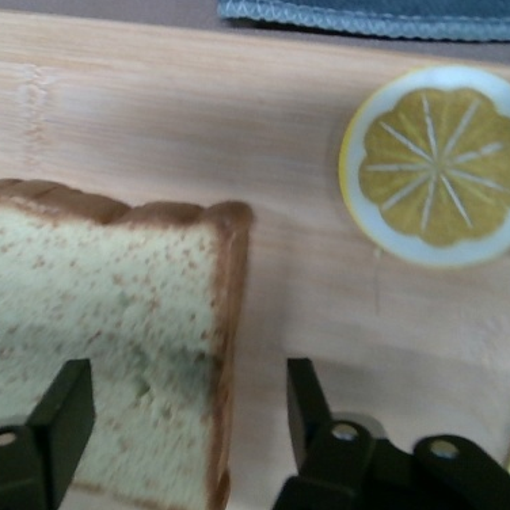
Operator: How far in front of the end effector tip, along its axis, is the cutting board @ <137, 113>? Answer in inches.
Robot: 0.8 in
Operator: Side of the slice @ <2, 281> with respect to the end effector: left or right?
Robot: left
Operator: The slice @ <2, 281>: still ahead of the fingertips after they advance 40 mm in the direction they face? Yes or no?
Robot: no
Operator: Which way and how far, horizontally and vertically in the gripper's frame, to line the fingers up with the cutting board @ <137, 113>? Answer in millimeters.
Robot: 18 mm left; 83 mm up
